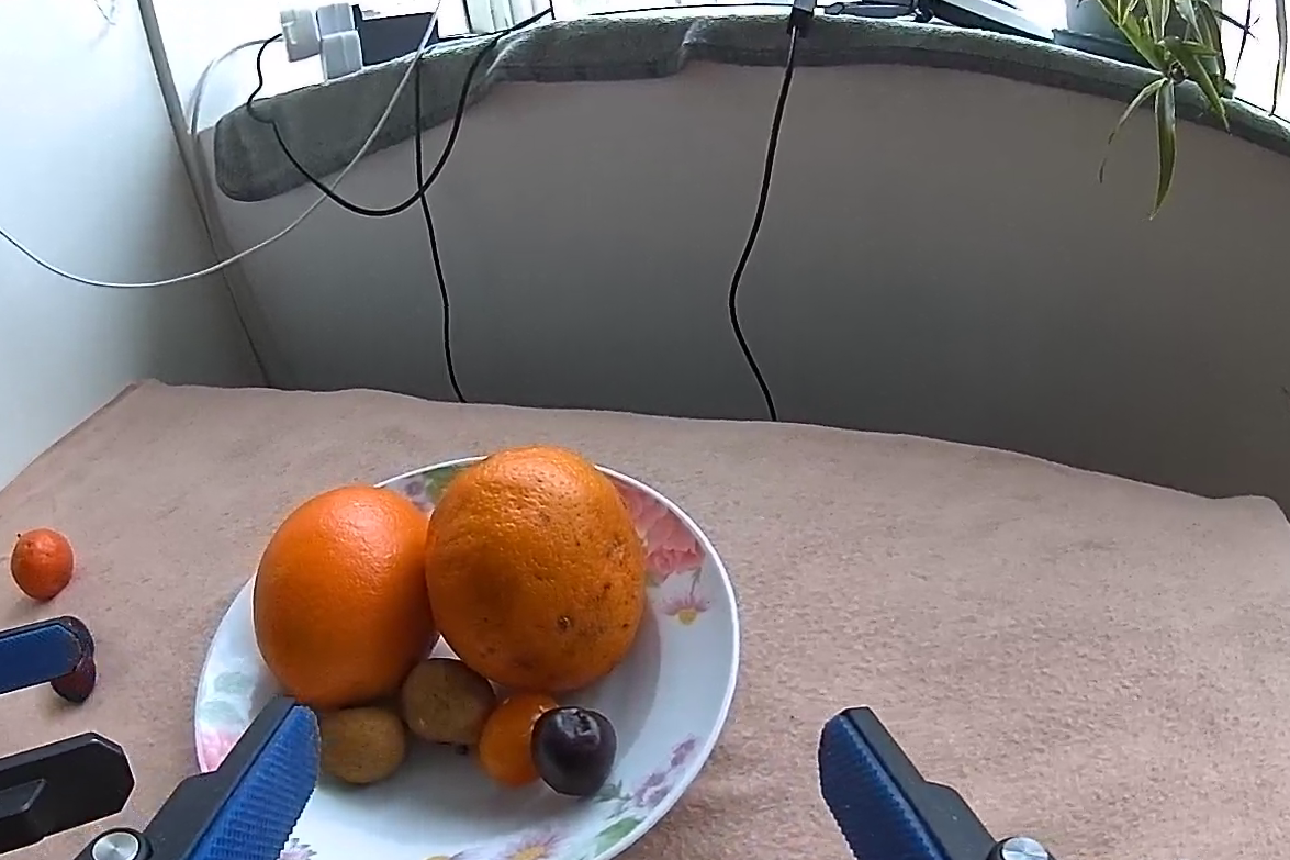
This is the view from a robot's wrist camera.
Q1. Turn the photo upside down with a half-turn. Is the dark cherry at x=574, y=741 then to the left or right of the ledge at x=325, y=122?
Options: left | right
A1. left

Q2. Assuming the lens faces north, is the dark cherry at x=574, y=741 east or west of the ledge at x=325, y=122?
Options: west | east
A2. east

